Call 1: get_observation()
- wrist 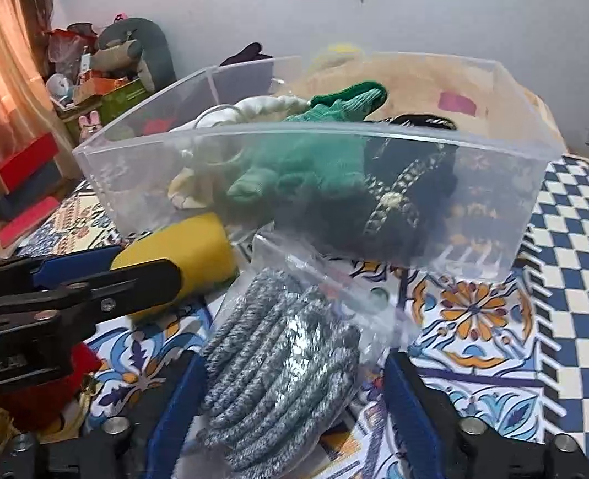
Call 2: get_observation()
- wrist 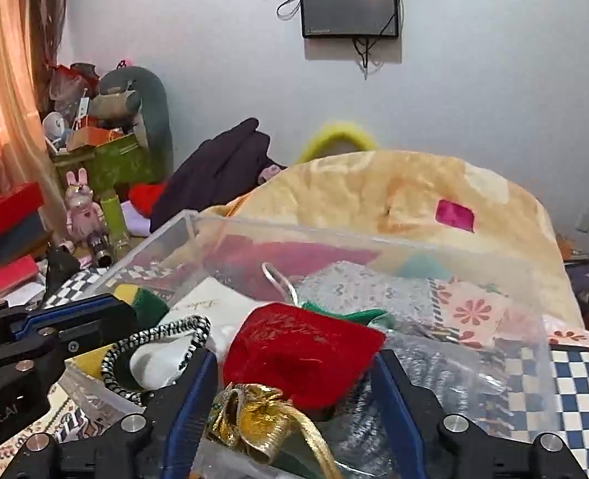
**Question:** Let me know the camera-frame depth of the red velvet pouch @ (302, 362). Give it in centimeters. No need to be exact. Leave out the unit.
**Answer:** 12

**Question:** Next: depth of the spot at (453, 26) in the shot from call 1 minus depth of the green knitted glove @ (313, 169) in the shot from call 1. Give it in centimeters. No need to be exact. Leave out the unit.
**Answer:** 101

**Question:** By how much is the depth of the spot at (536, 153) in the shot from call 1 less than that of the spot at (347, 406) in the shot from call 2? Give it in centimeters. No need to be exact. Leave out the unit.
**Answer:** 2

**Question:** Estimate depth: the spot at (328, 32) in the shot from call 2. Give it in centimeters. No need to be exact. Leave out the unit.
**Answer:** 122

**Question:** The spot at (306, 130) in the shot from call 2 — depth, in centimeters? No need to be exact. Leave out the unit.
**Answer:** 153

